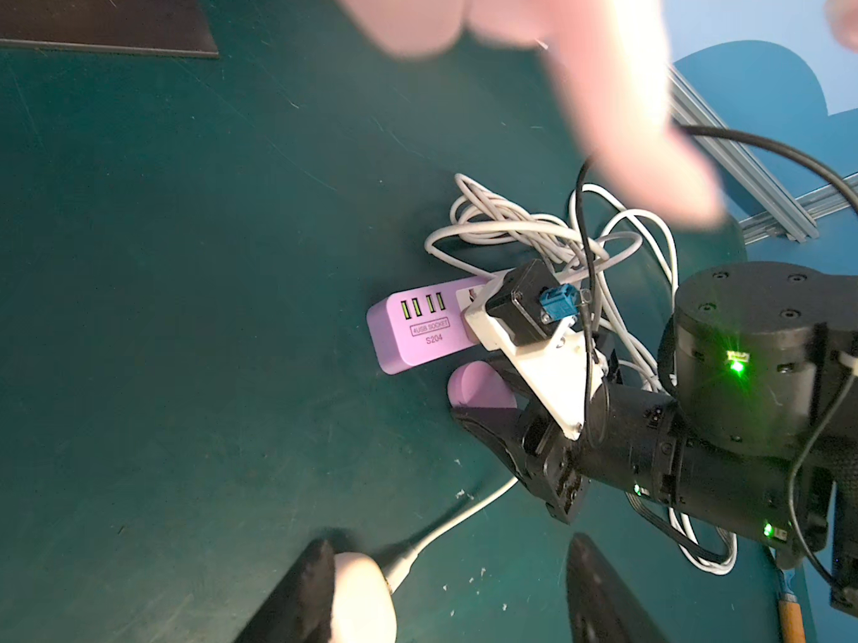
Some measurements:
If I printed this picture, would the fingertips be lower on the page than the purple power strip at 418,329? Yes.
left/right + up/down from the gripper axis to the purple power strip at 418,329 It's 2.2 centimeters to the left and 5.7 centimeters down in the gripper's frame.
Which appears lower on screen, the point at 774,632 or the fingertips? In the picture, the point at 774,632 appears lower than the fingertips.
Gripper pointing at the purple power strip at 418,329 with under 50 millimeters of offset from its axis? no
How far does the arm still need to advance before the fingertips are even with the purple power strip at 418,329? 18.8 centimeters in the pointing direction.
